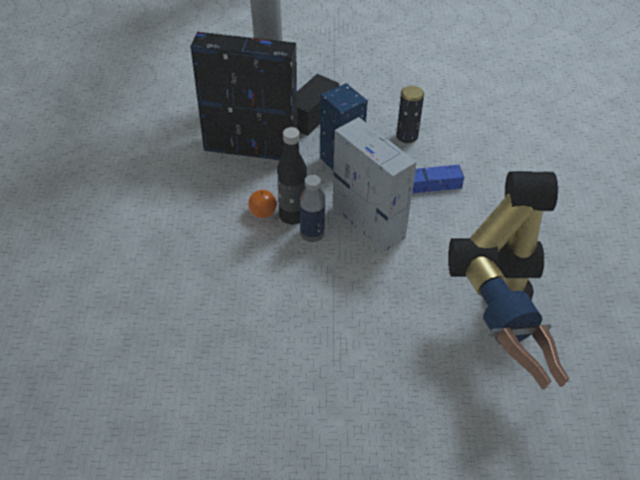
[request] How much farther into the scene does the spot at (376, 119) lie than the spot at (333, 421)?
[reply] 1.7 feet
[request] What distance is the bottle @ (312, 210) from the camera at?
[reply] 5.2 feet
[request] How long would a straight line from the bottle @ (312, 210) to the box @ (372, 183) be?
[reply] 0.4 feet
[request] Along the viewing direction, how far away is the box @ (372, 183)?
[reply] 5.1 feet
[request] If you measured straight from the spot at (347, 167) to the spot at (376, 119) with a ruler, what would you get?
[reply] 1.2 feet
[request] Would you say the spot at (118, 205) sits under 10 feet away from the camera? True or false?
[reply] True
